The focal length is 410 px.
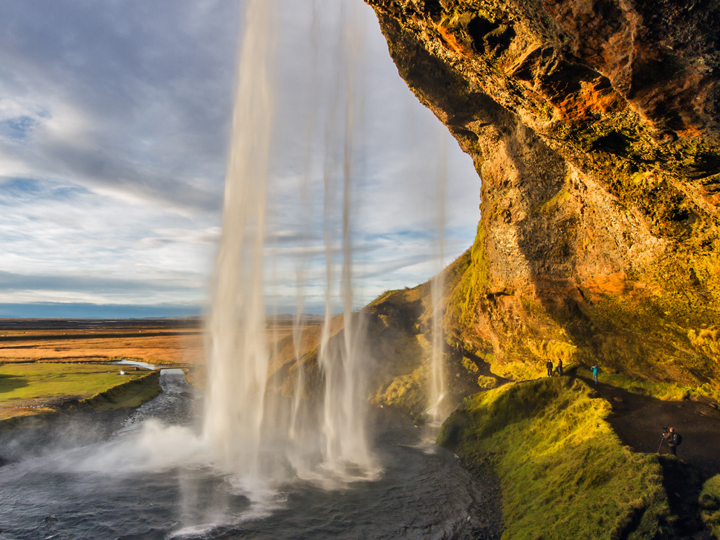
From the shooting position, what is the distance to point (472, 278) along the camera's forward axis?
34626 millimetres

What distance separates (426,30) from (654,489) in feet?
52.9

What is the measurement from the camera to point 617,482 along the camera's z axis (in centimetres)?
1555

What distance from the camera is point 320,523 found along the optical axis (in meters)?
16.4

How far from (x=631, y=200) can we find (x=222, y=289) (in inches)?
920

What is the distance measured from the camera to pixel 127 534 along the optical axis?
48.3 ft

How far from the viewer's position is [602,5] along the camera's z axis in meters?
9.57

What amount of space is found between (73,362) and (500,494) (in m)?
72.4

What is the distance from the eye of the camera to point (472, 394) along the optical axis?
32.4 metres

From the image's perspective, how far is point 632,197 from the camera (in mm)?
15772

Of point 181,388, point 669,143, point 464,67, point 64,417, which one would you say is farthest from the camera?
point 181,388

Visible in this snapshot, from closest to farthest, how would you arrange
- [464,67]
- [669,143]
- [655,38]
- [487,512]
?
[655,38] → [669,143] → [464,67] → [487,512]

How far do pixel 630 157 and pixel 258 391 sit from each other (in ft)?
83.0

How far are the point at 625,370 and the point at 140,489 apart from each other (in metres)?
27.1

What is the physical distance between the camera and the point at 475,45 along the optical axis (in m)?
12.4

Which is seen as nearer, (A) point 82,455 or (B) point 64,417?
(A) point 82,455

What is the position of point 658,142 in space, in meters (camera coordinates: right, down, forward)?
(7.29, -3.05, 12.23)

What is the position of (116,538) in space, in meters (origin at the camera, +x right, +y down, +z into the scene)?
(-9.98, 11.03, 14.36)

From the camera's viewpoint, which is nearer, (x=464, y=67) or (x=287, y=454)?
(x=464, y=67)

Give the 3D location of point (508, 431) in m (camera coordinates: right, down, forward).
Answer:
(7.80, 9.10, 23.40)

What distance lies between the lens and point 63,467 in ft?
69.9

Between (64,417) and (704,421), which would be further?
(64,417)

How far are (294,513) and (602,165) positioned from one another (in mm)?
17663
